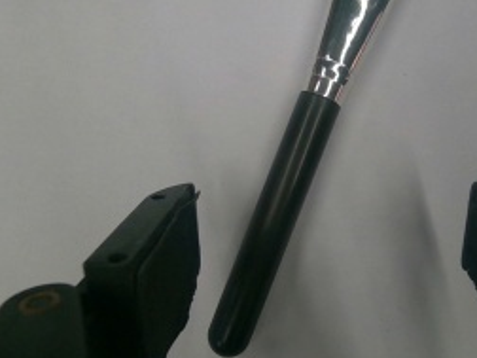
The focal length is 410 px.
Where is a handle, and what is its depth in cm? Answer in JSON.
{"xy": [311, 124], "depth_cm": 11.0}
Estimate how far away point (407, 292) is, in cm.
11.9
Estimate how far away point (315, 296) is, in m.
0.120
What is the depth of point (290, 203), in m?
0.111
